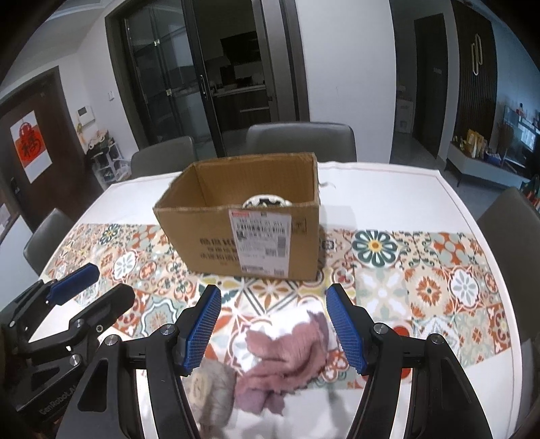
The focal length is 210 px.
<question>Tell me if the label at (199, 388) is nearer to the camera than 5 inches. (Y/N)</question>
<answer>N.</answer>
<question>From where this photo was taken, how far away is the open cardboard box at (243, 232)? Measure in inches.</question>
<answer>About 10.3 inches.</answer>
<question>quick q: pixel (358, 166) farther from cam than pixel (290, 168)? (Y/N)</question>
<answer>Y.</answer>
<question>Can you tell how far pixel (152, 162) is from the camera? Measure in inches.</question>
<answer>About 29.5 inches.</answer>
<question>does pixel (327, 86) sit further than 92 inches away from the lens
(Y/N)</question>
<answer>N.</answer>
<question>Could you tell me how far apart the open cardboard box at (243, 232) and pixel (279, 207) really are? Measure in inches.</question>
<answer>About 2.5 inches.</answer>
